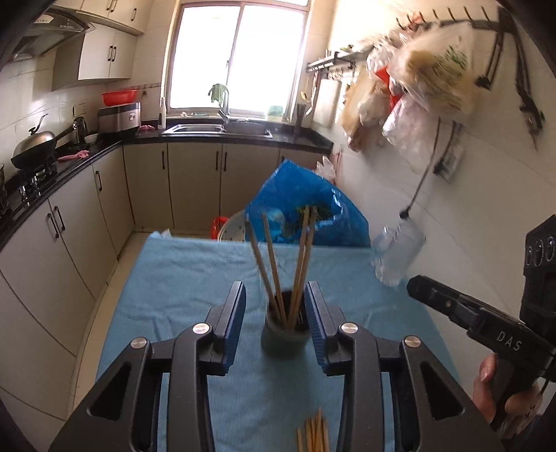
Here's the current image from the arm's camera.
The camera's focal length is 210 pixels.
- Point (272, 97) — depth? A rough figure will do.
- 1.6 metres from the camera.
- Find the real distance, not the image one, between point (269, 90) and point (203, 222). A rough figure will do.
- They're about 1.3 metres apart.
- dist point (347, 271) to point (312, 181)? A rough figure will do.
- ~0.4 metres
- Along the optical axis, what's the offset from point (312, 181) to point (203, 222)? A rough figure will do.
- Point (203, 222) is farther by 0.8 metres.
- Is point (269, 90) nearer to the point the photo was taken from than point (347, 271)?
- Nope
- What's the camera's distance to point (172, 95)? A rough figure will do.
- I'd estimate 1.5 metres.
- So how far is point (272, 97) from point (172, 95)? A rough figure will do.
- Around 0.9 metres, point to point.
